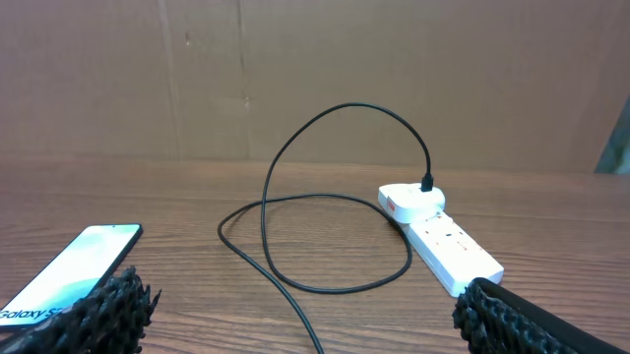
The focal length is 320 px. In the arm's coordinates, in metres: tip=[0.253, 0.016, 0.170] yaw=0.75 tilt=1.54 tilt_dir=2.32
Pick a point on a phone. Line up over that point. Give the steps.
Phone: pixel (82, 266)
Going straight down, the gripper lands: below the picture
Offset right in the picture ≈ -0.259 m
Offset up in the picture ≈ 0.202 m
Picture right, in the arm's axes = (cos(yaw), sin(yaw)) = (cos(0.75), sin(0.75)) = (0.732, 0.682)
Picture up, in the arm's axes = (-sin(yaw), cos(yaw)) = (-0.682, 0.732)
Move = offset right × picture right + offset up × picture up = -0.259 × (0.732, 0.682) + 0.202 × (-0.682, 0.732) = (-0.327, -0.029) m
New position = tip + move = (0.253, 0.016) + (-0.327, -0.029) = (-0.074, -0.013) m
Distance to move = √((-0.327)² + (-0.029)²) = 0.328 m
Lined up already (within 0.02 m)? 0.328 ≥ 0.02, so no
